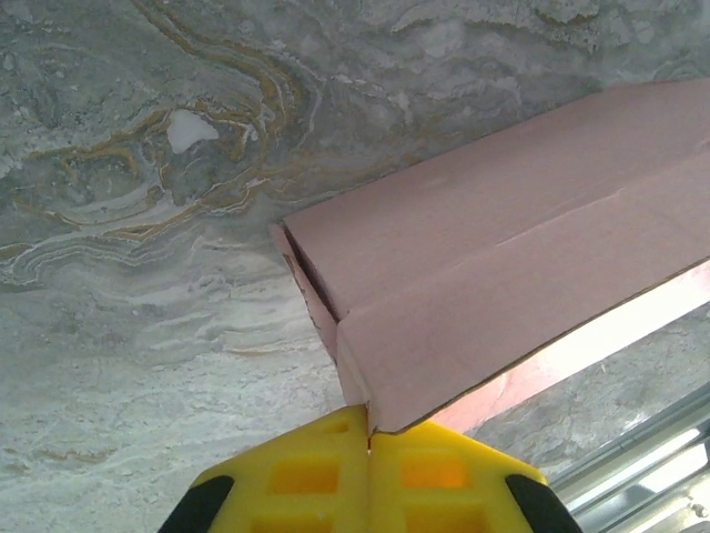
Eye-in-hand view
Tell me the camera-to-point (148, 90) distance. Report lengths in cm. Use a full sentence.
Point (148, 90) appears at a camera distance of 19.1 cm.
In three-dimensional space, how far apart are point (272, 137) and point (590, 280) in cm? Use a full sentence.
Measured point to point, point (272, 137) and point (590, 280) are 15.8 cm apart.
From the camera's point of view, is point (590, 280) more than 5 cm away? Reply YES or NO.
YES
